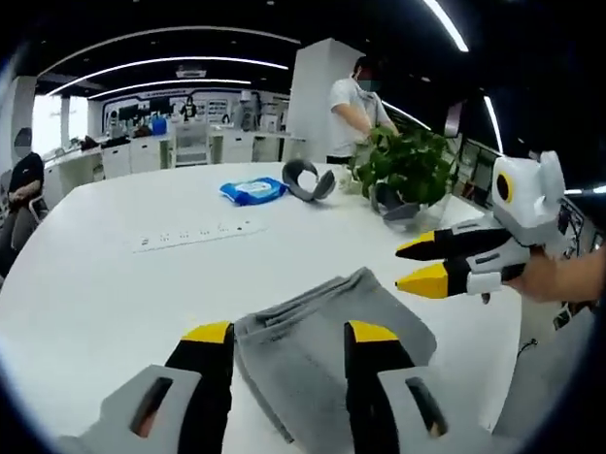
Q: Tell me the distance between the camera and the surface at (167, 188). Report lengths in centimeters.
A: I'd say 54.9 centimetres.
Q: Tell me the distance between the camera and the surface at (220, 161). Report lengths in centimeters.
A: I'd say 237.7 centimetres.
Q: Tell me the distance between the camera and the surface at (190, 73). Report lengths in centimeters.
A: I'd say 400.8 centimetres.
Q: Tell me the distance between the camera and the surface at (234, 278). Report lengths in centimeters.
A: I'd say 28.8 centimetres.
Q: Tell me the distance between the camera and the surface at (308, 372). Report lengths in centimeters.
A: I'd say 15.4 centimetres.
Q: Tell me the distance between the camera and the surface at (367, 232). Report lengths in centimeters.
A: I'd say 49.0 centimetres.
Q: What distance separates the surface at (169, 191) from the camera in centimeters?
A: It's 53.3 centimetres away.
